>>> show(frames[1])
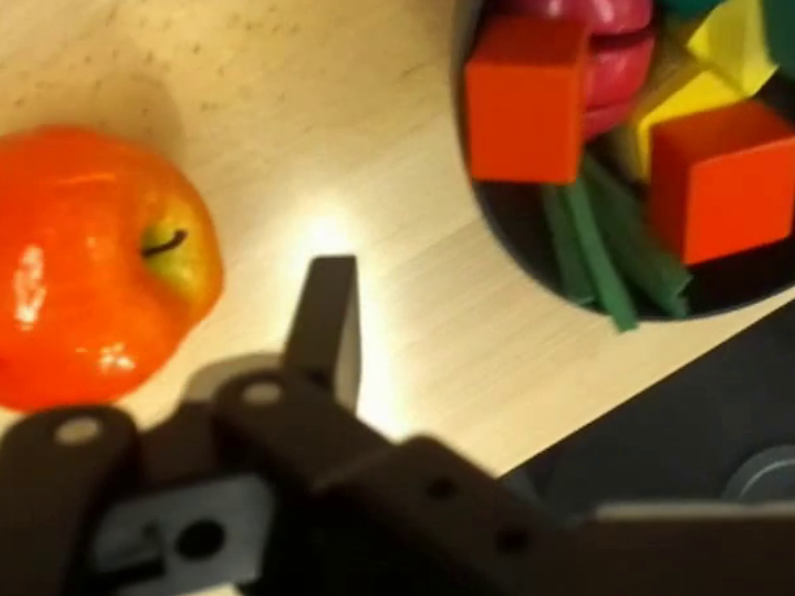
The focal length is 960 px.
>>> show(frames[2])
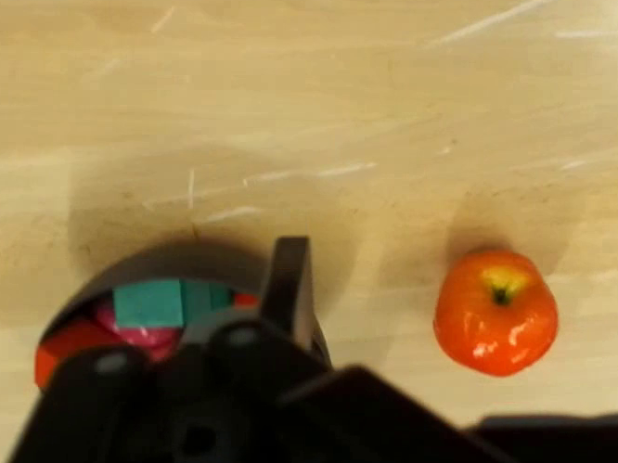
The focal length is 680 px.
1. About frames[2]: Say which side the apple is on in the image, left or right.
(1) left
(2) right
2
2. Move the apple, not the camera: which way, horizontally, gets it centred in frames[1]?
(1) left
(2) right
2
